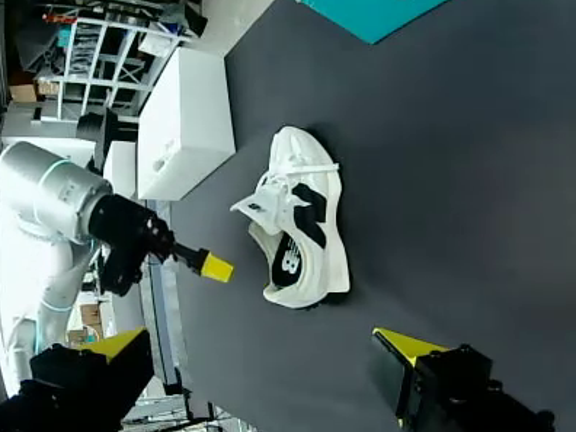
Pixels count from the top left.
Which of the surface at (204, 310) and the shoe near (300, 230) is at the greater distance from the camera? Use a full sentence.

Comparing the surface at (204, 310) with the shoe near (300, 230), the object at greater depth is the surface at (204, 310).

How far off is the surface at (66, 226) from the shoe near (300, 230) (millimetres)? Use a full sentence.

The shoe near (300, 230) and the surface at (66, 226) sit about 311 millimetres from each other.

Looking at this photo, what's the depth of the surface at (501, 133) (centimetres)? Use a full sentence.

From where the picture was taken, the surface at (501, 133) is about 28.0 centimetres away.

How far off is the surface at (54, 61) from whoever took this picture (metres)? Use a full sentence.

From the lens, the surface at (54, 61) is about 2.525 metres away.

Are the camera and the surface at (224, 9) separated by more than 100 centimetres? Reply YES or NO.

YES

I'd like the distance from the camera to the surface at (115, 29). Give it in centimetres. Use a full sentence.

Seen from the camera, the surface at (115, 29) lies at a depth of 302.6 centimetres.

